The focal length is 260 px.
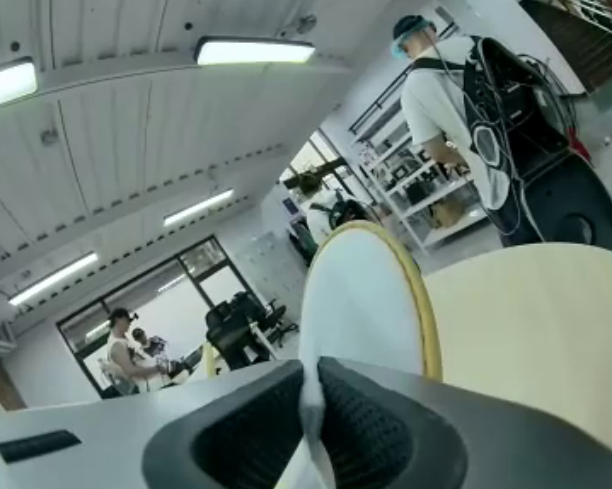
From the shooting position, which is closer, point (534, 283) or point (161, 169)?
point (534, 283)

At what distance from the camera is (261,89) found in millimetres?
2844

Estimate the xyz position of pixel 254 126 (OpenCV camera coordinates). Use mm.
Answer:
(-759, -1728, 3558)

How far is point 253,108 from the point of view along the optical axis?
308.9 cm

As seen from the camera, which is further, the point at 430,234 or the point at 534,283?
the point at 430,234

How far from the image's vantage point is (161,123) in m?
2.27

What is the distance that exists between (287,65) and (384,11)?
163.3 cm

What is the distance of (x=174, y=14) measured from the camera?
132.3cm

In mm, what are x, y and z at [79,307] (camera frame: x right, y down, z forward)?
(-3960, 1144, 3645)

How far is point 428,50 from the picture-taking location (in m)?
0.80

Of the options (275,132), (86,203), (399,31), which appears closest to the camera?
(399,31)

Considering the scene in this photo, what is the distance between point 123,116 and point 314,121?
311.2cm

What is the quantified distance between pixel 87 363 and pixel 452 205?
241.05 inches

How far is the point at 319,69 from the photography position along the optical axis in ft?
9.18

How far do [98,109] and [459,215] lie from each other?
13.077 ft

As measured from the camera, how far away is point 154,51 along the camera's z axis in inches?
59.03

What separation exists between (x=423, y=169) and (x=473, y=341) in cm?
290.1

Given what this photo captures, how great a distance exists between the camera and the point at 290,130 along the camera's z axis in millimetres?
4444

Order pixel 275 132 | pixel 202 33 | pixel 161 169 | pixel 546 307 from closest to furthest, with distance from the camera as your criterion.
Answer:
pixel 546 307, pixel 202 33, pixel 161 169, pixel 275 132

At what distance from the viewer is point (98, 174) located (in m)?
2.20

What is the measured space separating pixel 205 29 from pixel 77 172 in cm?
176.6

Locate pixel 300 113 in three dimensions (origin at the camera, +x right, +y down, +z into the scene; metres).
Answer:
(-0.091, -2.220, 4.068)

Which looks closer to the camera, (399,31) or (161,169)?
(399,31)
